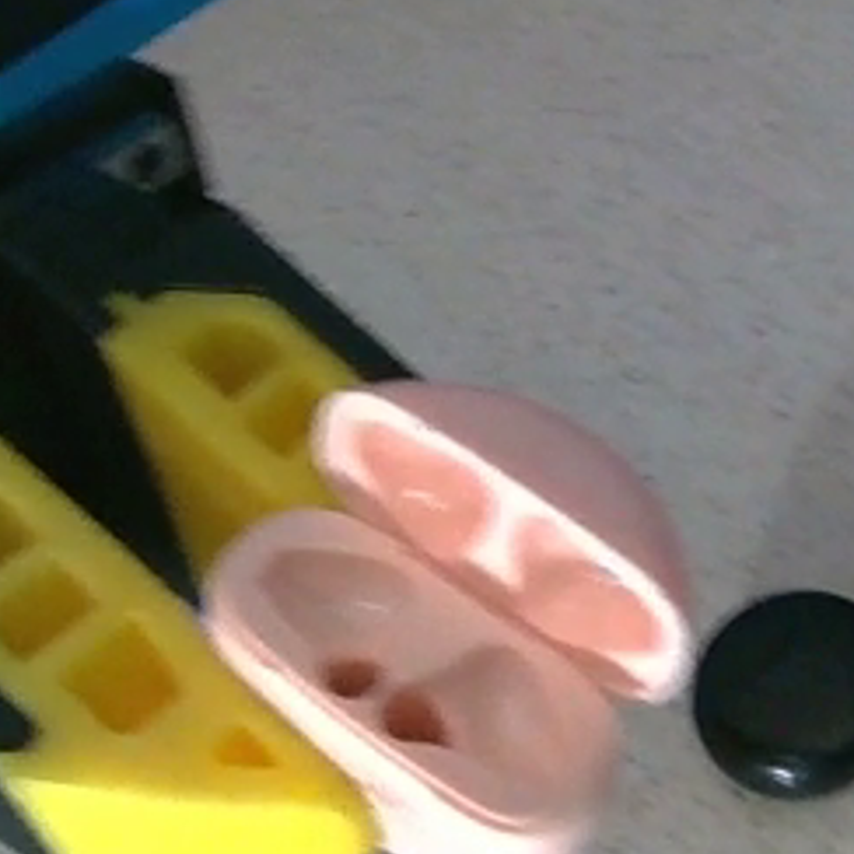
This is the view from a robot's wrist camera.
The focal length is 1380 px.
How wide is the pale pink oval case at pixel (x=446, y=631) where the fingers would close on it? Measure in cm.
4.3 cm

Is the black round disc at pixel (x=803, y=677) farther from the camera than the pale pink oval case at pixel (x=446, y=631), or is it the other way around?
the black round disc

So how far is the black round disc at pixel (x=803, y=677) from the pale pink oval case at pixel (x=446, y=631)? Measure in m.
0.168 m

